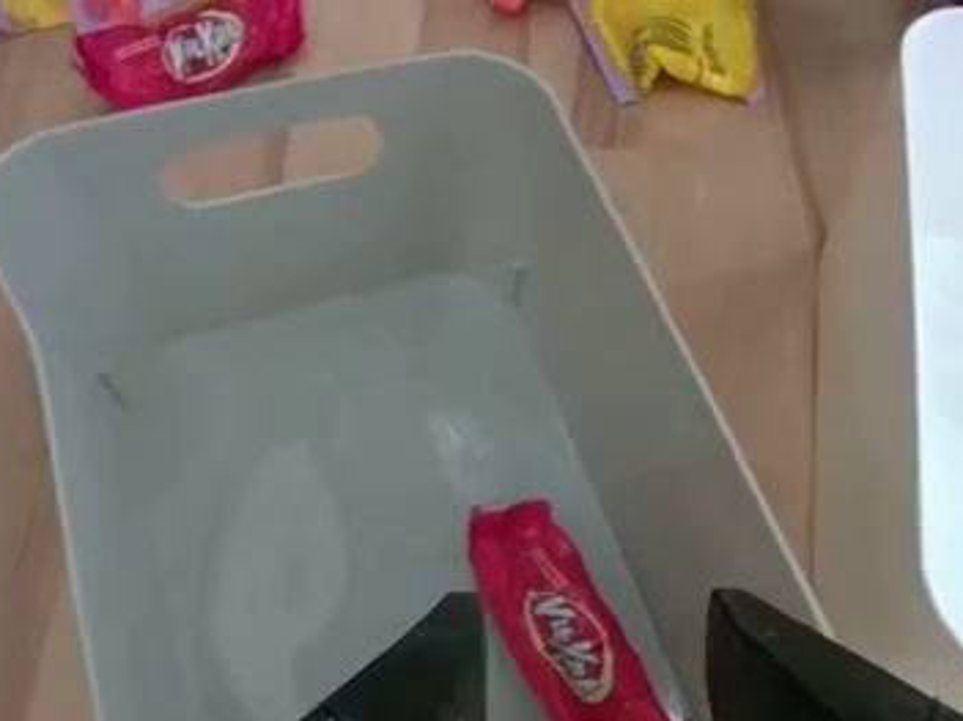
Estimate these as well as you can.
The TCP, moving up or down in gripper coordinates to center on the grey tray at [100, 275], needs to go 2.6 centimeters up.
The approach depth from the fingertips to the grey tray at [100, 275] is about 14.3 centimeters.
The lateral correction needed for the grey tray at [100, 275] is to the left.
